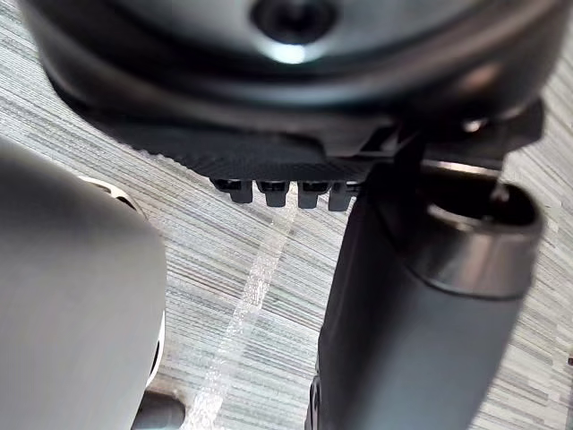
**Question:** How far does the camera sit from pixel (18, 116)?
**Answer:** About 17.0 inches.

**Question:** distance from camera to pixel (366, 199)?
**Answer:** Depth: 2.3 inches.

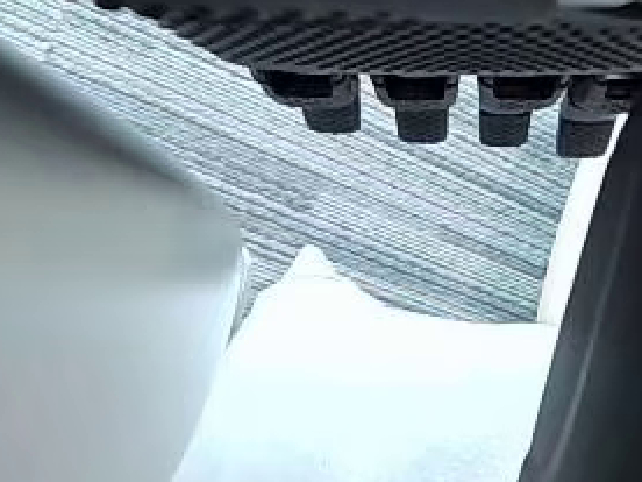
**Question:** How far does the camera sit from pixel (238, 3)?
**Answer:** About 2.5 inches.

**Question:** distance from camera to pixel (194, 33)?
**Answer:** Depth: 3.1 inches.

